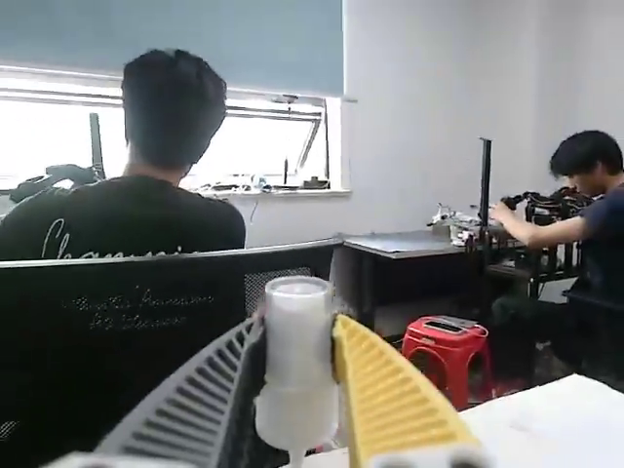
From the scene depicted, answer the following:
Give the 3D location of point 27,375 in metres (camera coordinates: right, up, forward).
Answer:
(-0.294, -0.145, 0.456)

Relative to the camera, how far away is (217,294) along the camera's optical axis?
1.628 feet

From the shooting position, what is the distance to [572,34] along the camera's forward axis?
233.5 centimetres

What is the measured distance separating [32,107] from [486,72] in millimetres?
2187

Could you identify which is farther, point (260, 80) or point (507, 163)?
point (507, 163)

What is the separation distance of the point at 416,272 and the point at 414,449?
206.5cm

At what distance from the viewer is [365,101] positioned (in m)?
2.115

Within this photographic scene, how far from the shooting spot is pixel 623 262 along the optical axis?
4.349 ft

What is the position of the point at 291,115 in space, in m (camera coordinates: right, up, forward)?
(-0.097, 0.562, 2.057)

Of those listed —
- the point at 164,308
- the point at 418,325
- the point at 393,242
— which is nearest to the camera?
the point at 164,308

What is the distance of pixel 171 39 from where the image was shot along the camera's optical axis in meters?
1.702

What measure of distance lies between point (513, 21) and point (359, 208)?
142.0 centimetres

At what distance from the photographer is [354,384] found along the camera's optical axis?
0.325 ft

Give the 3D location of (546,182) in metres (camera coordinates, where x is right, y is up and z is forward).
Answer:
(1.352, 0.306, 2.549)

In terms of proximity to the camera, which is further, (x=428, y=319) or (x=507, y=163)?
(x=507, y=163)

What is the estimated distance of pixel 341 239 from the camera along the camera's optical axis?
2022 millimetres

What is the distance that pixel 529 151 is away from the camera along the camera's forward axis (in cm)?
260.9

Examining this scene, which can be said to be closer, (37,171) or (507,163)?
(37,171)

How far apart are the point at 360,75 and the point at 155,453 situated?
2184mm

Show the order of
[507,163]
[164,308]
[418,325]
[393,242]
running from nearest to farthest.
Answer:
[164,308] < [418,325] < [393,242] < [507,163]

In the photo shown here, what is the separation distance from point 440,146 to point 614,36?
99.1cm

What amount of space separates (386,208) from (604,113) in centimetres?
124.0

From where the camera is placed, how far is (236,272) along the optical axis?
48.9cm
